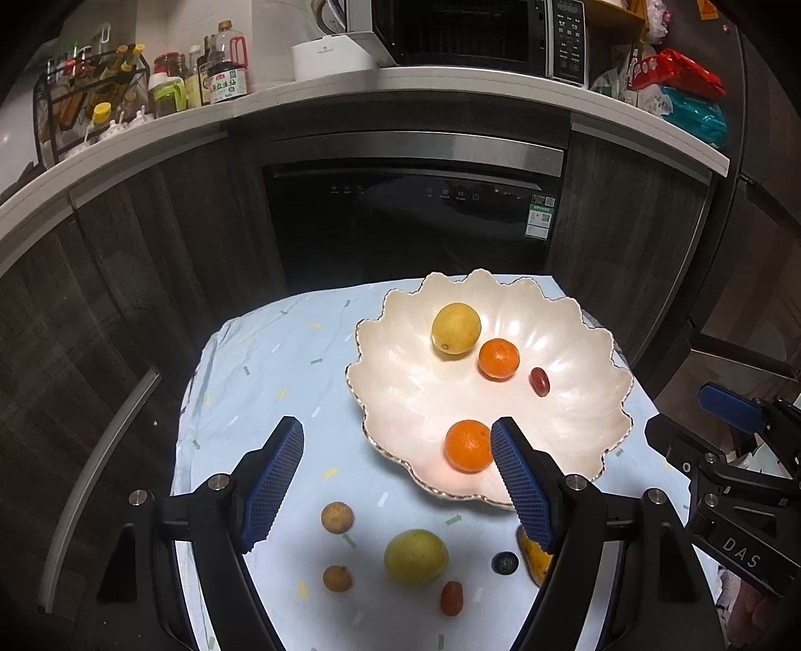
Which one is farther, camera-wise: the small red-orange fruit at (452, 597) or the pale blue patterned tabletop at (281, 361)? pale blue patterned tabletop
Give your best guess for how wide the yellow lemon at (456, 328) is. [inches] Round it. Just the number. 2
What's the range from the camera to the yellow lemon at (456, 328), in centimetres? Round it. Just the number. 32
